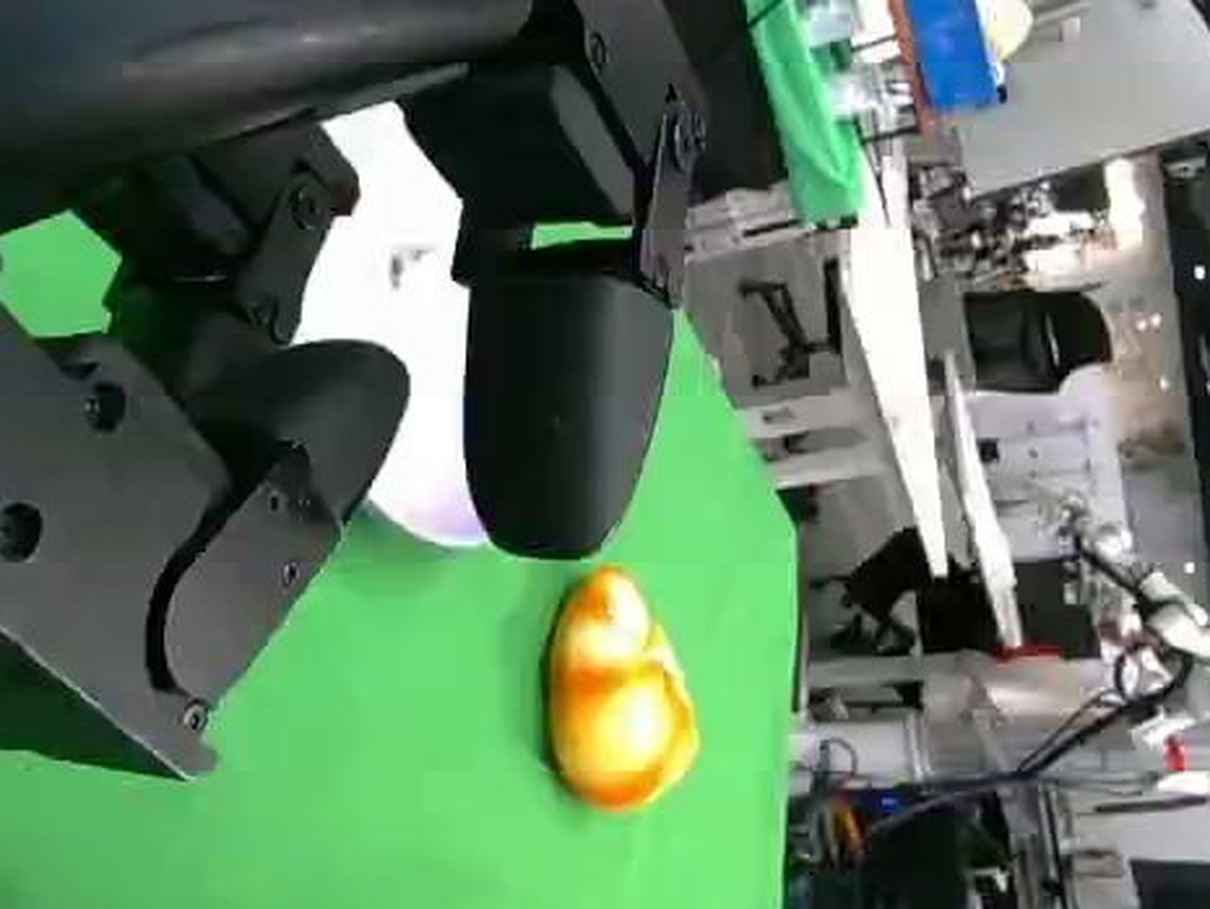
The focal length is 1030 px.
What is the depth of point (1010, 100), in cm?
147.0
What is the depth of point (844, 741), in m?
2.29
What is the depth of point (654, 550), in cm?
59.7
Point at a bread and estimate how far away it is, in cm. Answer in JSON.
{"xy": [615, 683], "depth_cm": 44.9}
